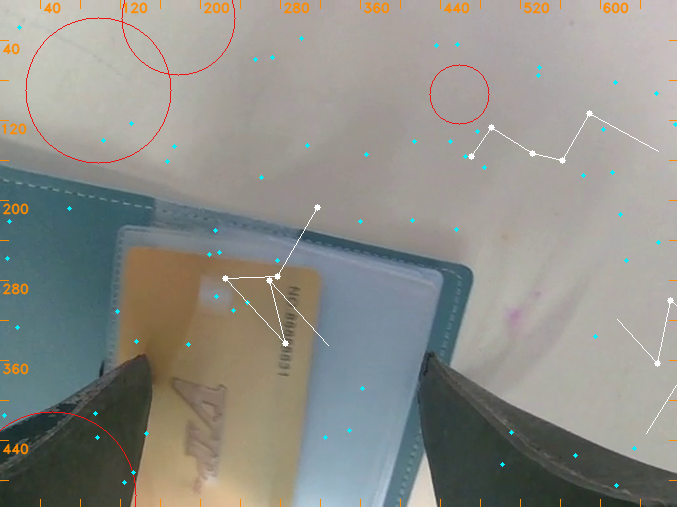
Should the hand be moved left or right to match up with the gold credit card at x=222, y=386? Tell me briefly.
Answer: Left, that's it.
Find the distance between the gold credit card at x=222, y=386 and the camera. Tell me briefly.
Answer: Maybe 156 millimeters.
